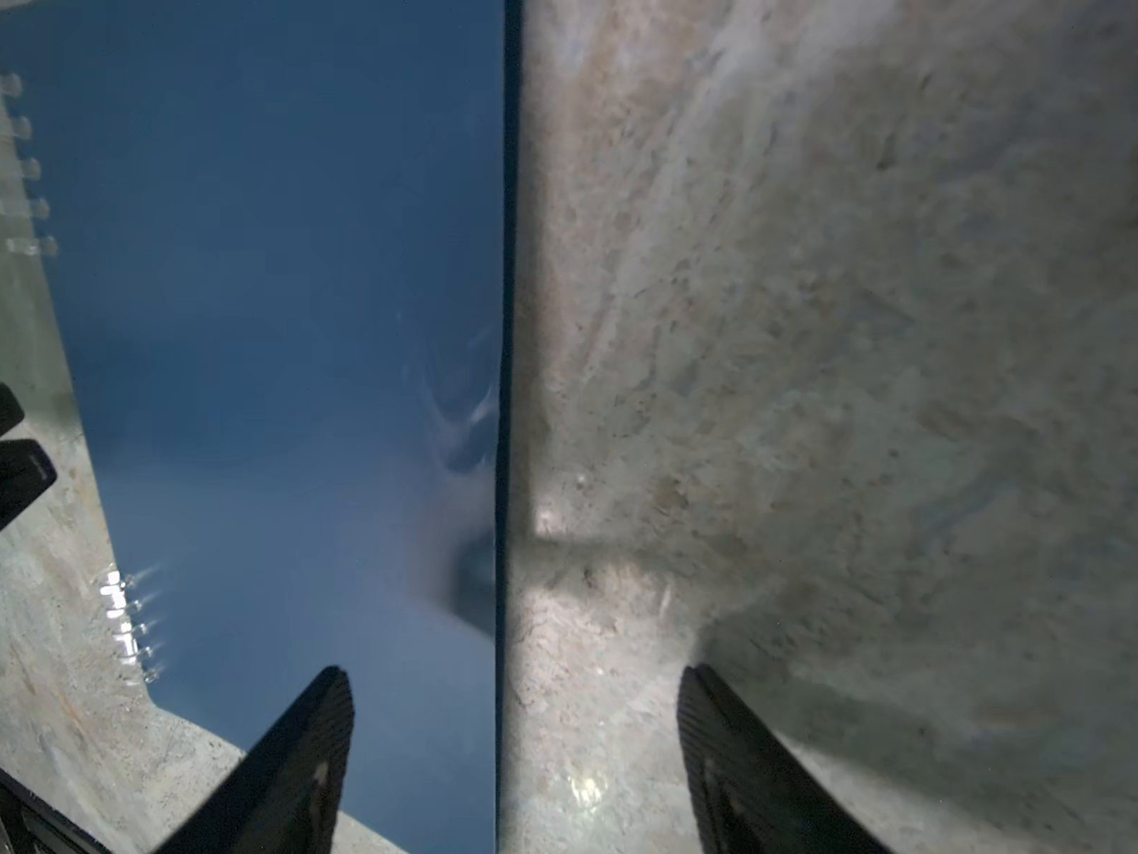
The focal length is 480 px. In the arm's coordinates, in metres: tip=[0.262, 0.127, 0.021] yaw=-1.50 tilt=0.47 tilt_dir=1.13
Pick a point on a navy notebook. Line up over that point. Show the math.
Navy notebook: pixel (267, 149)
Spot straight below the gripper: (537, 634)
Offset right in the picture ≈ -0.062 m
Offset up in the picture ≈ 0.101 m
Picture right, in the arm's axes = (cos(yaw), sin(yaw)) = (cos(-1.50), sin(-1.50)) = (0.071, -0.997)
Picture up, in the arm's axes = (-sin(yaw), cos(yaw)) = (0.997, 0.071)
Move = offset right · picture right + offset up · picture up = -0.062 · (0.071, -0.997) + 0.101 · (0.997, 0.071) = (0.096, 0.069) m
New position = tip + move = (0.262, 0.127) + (0.096, 0.069) = (0.358, 0.196) m
Length of the move = √(0.096² + 0.069²) = 0.118 m
Lined up to begin with (within 0.02 m)? 0.118 ≥ 0.02, so no
